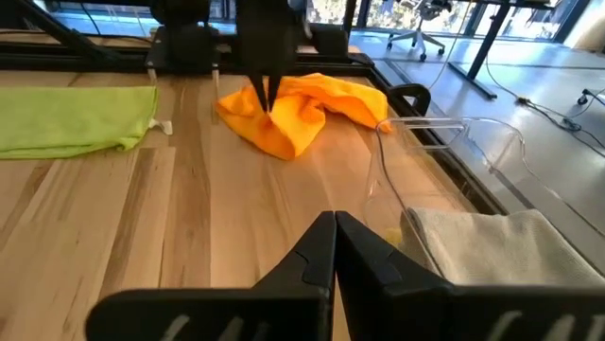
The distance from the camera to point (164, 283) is 0.26 m.
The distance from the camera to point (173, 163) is 0.38 m.
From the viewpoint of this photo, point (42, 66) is 0.50 m away.
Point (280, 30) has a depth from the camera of 0.33 m.
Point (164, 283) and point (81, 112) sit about 0.30 m from each other.
